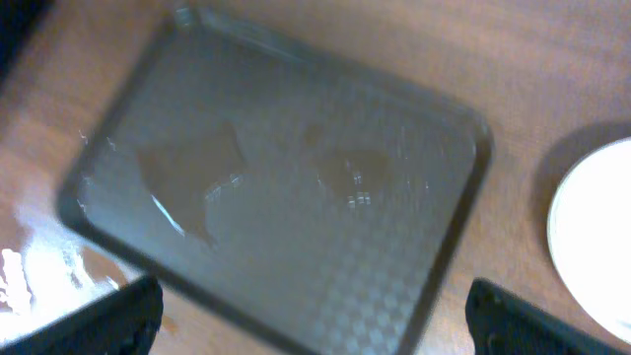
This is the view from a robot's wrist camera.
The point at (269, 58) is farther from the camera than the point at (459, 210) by 0.055 meters.
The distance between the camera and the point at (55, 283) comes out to 0.350 meters.
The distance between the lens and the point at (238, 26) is 0.397 meters.
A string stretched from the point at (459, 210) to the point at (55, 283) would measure 0.444 meters.
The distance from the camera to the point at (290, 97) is 0.371 meters.
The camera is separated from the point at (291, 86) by 0.374 meters.
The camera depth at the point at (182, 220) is 0.352 meters.
